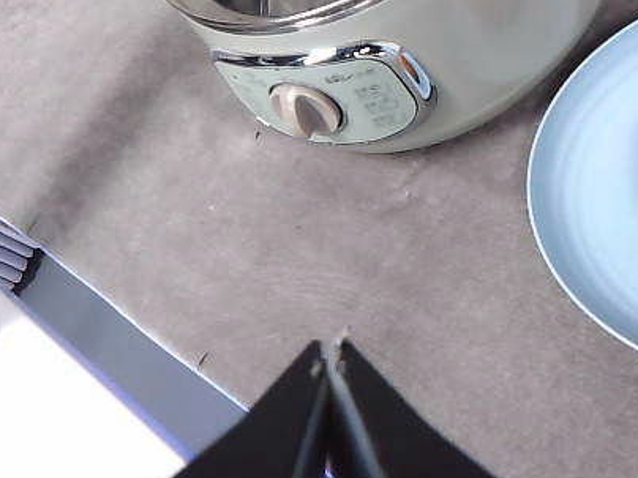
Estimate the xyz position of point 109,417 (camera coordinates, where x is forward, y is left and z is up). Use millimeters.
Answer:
(456, 132, -113)

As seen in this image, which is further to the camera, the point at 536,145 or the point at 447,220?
the point at 447,220

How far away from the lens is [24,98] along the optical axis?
64.1cm

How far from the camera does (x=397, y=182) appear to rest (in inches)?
16.67

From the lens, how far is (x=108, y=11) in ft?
2.079

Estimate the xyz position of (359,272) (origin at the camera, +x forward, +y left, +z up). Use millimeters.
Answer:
(412, -23, -19)

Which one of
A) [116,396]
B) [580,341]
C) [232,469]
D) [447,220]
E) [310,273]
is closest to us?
[232,469]

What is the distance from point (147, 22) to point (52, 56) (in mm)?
108

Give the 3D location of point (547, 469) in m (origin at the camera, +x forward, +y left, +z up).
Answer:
(0.327, -0.104, -0.105)

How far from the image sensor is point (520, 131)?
399mm

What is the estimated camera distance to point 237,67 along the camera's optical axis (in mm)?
362

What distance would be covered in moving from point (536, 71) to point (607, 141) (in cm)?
5.1

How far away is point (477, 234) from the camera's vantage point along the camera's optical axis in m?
0.387

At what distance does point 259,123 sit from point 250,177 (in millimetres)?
42

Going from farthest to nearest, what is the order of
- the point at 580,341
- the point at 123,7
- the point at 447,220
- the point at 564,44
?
the point at 123,7 → the point at 447,220 → the point at 564,44 → the point at 580,341

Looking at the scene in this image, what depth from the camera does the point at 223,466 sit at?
8.6cm

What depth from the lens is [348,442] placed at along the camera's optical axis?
0.103 metres

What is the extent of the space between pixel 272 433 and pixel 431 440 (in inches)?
0.82

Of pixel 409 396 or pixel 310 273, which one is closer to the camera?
pixel 409 396

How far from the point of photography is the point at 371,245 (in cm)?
41.5

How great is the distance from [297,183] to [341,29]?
15.4 centimetres

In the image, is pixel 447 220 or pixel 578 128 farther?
pixel 447 220

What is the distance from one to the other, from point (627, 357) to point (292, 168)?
0.233 m
